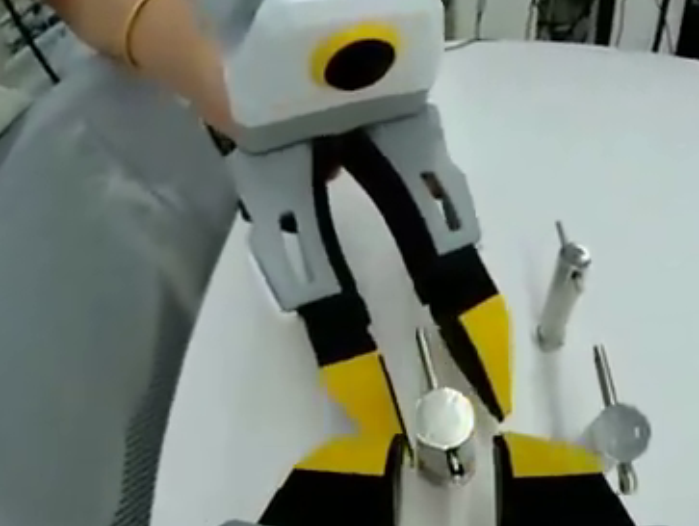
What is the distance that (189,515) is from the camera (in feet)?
0.53

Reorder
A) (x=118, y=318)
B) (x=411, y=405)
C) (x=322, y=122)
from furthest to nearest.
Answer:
1. (x=118, y=318)
2. (x=411, y=405)
3. (x=322, y=122)

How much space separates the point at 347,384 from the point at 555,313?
0.318ft

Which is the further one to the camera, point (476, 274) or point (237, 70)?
point (476, 274)

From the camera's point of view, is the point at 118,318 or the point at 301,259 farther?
the point at 118,318

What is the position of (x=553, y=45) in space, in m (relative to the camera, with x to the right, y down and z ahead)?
(0.253, -0.290, 0.430)

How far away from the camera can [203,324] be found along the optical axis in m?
0.24

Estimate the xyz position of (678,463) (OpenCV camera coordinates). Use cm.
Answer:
(14.3, 9.5, 12.4)

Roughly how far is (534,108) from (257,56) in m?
0.31

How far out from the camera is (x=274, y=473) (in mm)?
171

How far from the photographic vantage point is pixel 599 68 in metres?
0.37

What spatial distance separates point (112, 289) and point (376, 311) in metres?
0.17

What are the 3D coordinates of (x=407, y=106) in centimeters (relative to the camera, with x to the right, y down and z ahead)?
(2.0, -6.0, 14.8)

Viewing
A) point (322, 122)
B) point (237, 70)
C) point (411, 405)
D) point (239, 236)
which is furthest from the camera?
point (239, 236)

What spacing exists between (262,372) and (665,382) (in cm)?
20.7

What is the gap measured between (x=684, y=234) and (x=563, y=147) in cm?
12.0

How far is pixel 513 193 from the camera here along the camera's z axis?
258 mm

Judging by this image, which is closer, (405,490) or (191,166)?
(405,490)

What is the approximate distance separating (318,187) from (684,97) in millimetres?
440

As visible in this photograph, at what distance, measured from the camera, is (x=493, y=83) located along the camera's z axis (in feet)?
1.21

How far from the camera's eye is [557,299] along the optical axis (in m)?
0.15

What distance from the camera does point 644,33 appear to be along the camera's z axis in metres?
1.33

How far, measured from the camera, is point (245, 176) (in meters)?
0.14
